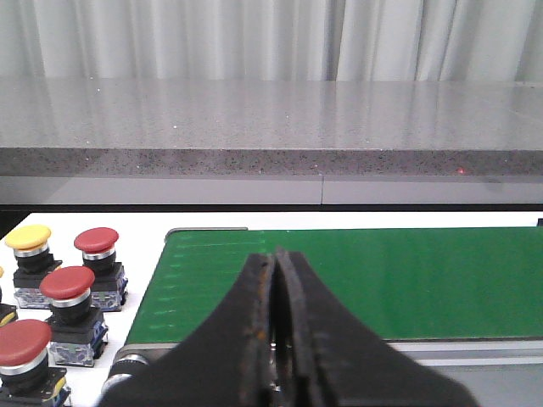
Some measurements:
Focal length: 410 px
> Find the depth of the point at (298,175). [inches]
Looks like 23.0 in.
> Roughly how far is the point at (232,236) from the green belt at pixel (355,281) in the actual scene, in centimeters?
roughly 12.6 cm
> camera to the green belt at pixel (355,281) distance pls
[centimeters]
33.3 cm.
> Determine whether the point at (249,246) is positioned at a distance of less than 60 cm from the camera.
Yes
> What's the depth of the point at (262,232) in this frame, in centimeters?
The depth is 40.3 cm.
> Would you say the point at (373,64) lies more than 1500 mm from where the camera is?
No
